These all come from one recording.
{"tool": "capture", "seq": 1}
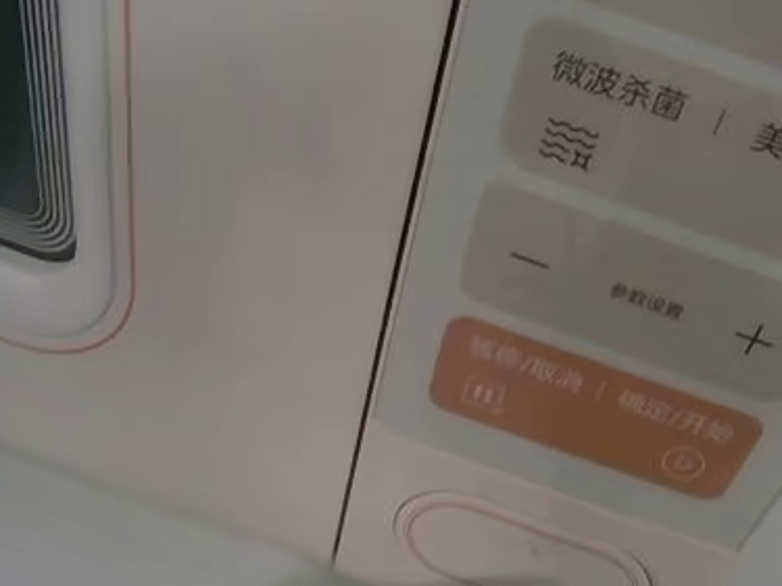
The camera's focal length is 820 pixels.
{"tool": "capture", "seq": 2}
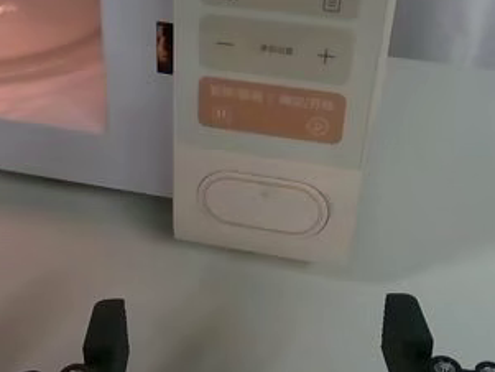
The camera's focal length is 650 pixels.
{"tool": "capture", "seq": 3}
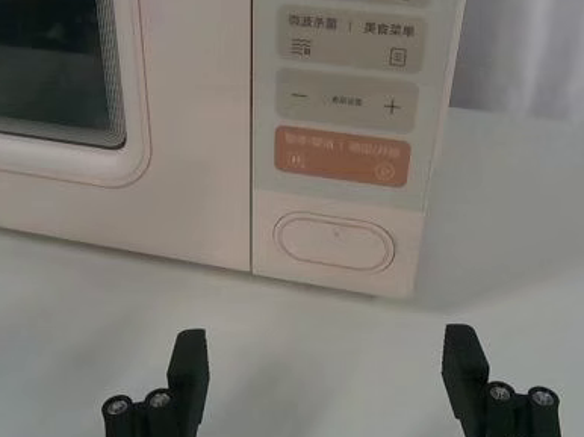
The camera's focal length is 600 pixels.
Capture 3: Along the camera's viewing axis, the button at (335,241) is 28.0 centimetres out.
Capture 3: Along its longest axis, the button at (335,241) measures 5.8 centimetres.
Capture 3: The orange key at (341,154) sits 25.8 centimetres from the camera.
